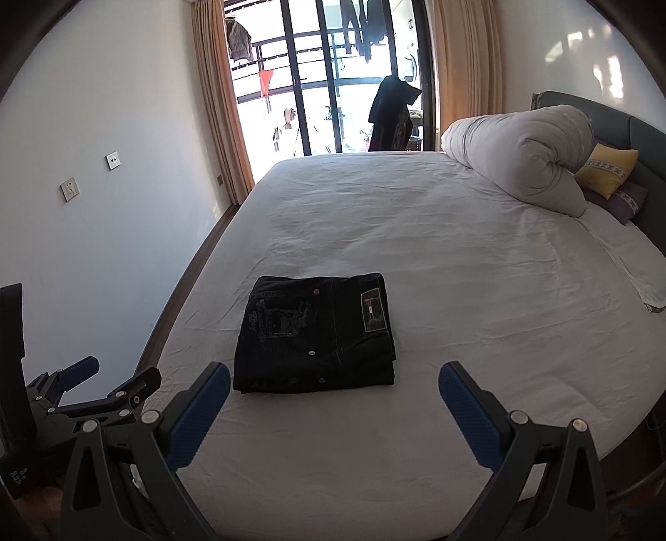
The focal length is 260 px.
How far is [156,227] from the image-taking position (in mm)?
1201

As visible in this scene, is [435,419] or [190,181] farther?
[190,181]

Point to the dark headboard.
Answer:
(641, 137)

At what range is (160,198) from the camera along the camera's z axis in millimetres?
1207

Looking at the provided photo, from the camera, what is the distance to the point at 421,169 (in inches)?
44.78

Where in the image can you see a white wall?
[105, 187]

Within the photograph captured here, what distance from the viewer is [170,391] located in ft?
1.202

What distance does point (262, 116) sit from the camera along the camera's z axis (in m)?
2.324

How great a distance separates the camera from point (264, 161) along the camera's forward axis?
2.421m

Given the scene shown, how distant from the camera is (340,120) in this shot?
2.115 meters

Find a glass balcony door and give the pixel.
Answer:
[324, 83]

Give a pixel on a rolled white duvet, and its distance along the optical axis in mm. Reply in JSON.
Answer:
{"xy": [520, 162], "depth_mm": 716}

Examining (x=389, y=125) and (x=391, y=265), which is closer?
(x=391, y=265)

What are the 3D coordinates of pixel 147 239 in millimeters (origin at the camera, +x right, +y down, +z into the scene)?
(-1020, -268, 1118)

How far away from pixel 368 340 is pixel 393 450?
172 millimetres

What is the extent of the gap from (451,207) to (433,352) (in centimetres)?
59.8

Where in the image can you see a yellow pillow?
(606, 168)

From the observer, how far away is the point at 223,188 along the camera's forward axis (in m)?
2.026

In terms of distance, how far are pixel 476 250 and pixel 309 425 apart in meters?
0.574

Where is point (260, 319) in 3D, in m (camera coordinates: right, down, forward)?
(-0.123, 0.054, 0.424)

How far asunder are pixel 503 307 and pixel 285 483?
1.670 ft

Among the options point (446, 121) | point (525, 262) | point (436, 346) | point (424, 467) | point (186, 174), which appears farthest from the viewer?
point (446, 121)
